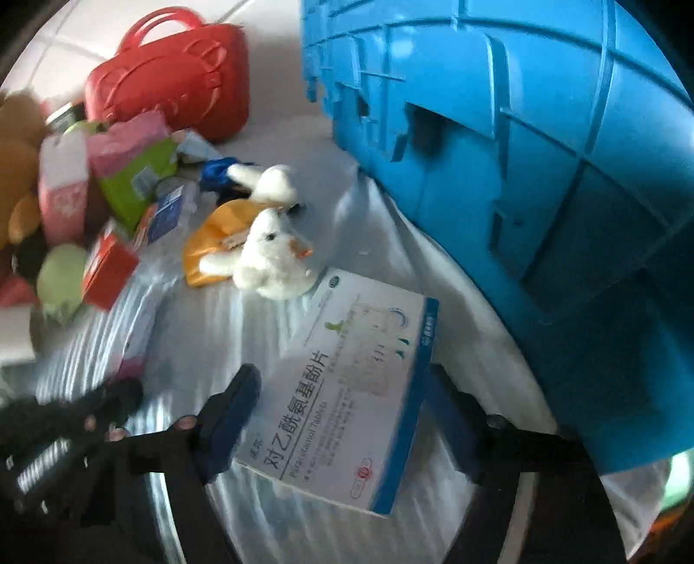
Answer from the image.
Looking at this photo, would you say the point at [159, 289] is nearer to the camera than the point at [332, 156]? (Y/N) Y
Give me the range from the camera to the point at [381, 329]. No need to be exact. 0.15 m
Which is at a greater distance from the camera, the point at [311, 513] or the point at [184, 390]? The point at [184, 390]
Estimate depth: the point at [177, 129]. No need to be exact. 0.31 m
